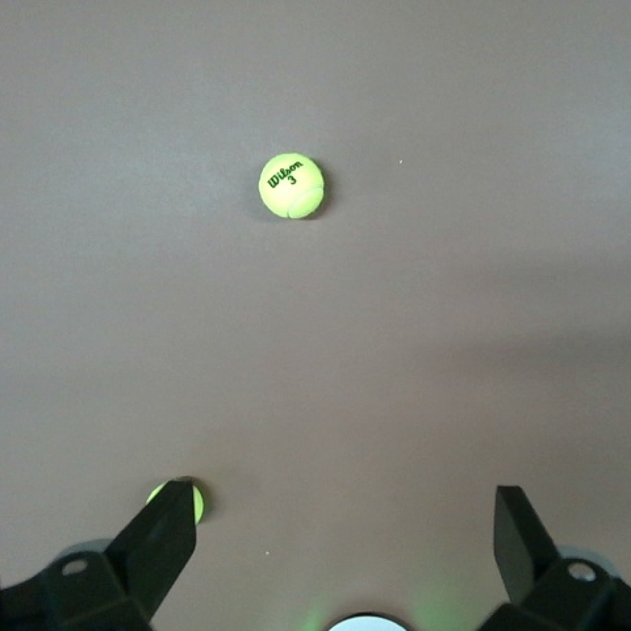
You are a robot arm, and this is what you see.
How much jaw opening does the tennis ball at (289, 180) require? It measures about 2.6 inches.
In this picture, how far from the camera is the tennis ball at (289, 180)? Looks like 20.6 inches.
